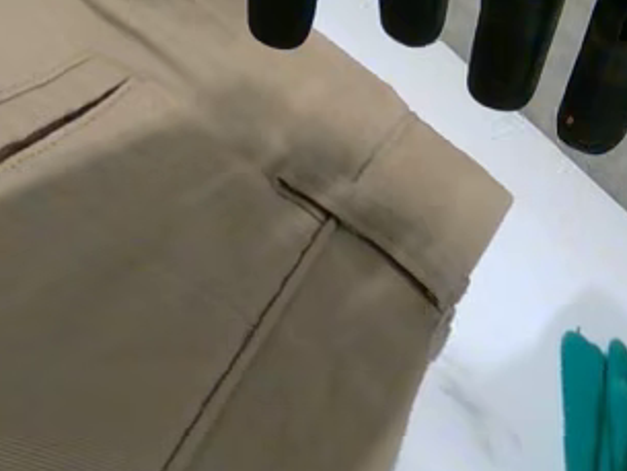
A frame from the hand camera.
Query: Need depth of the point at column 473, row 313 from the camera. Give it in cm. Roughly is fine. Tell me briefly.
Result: About 34 cm.
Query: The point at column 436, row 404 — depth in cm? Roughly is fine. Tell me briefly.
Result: That's 28 cm.
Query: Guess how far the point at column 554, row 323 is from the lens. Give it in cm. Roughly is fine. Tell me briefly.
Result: It's about 38 cm away.
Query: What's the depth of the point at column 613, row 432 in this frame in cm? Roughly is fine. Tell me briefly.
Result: It's roughly 31 cm from the lens.
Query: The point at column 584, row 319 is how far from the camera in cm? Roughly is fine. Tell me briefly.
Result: About 41 cm from the camera.
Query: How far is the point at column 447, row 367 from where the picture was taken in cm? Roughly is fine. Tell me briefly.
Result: Looks like 30 cm.
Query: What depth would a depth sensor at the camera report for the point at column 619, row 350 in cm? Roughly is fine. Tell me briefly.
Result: It's about 37 cm away.
